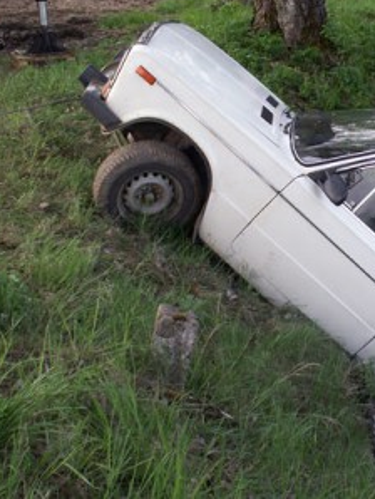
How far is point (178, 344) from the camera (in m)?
4.45
